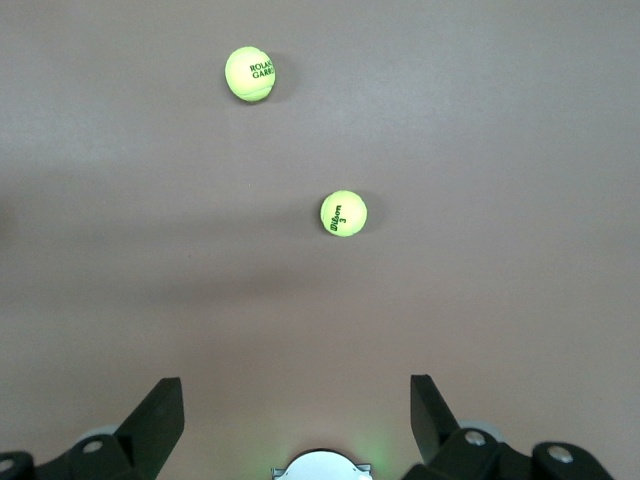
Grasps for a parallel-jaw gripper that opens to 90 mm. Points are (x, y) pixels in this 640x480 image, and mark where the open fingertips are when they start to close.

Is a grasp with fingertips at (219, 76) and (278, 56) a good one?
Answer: Yes

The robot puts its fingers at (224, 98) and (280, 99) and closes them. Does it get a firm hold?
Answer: No

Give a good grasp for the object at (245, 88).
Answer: [[230, 99], [273, 51]]

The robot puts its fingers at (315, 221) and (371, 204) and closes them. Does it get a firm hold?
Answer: Yes

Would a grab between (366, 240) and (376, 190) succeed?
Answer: No

